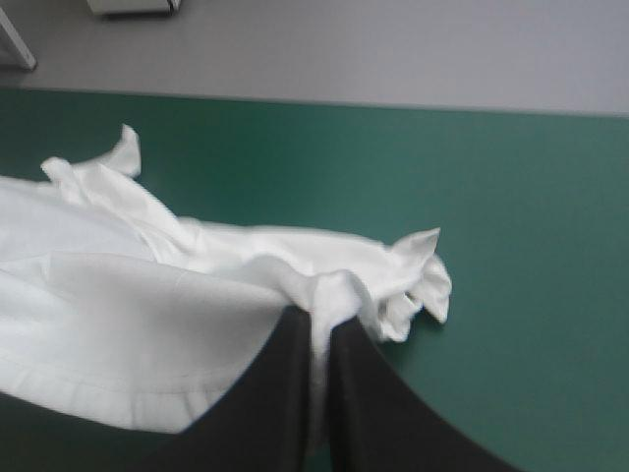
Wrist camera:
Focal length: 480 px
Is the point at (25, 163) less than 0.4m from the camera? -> No
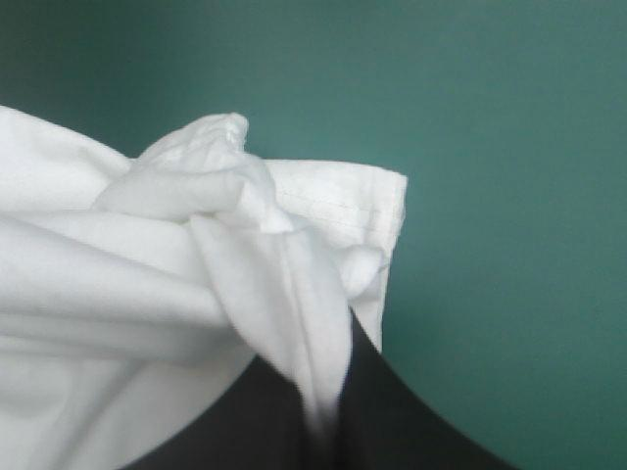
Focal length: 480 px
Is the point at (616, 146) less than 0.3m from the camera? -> Yes
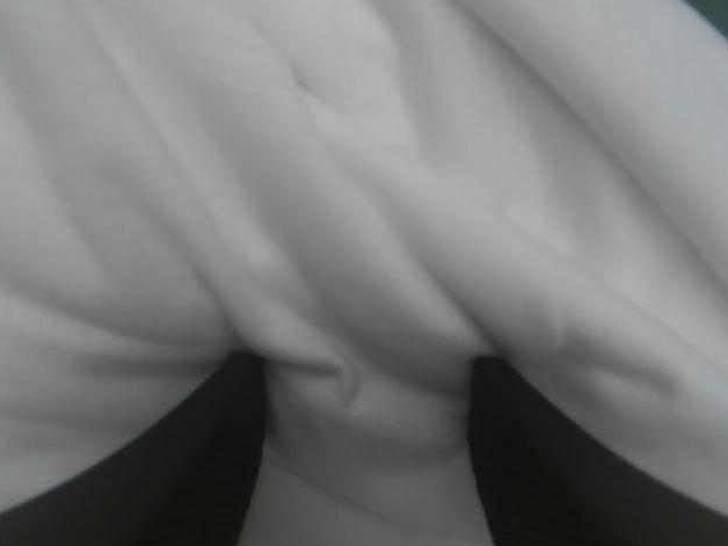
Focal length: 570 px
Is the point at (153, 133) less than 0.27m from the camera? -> Yes
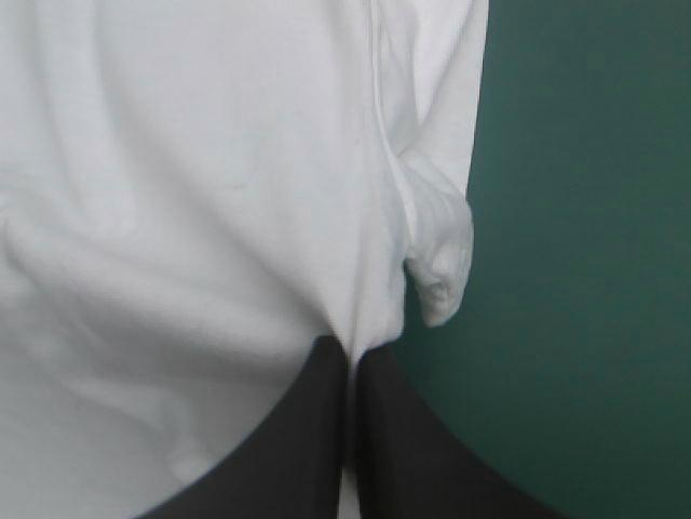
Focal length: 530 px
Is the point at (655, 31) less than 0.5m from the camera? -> Yes
